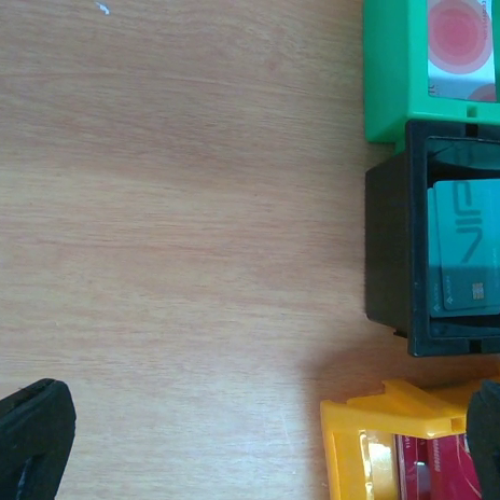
Were the teal card at (472, 214) moved across to the gripper's other side, would it appear left of the gripper in the image? -> Yes
Is the gripper's right side, from the camera's view, the side facing the red credit card at (456, 490)? -> Yes
If the red credit card at (456, 490) had to be moved to sit on the centre marker, should it go left or right? -> Left
If the teal card at (472, 214) slid a bit leftward in the camera's view, would the room between it and the gripper become smaller or larger? -> Smaller
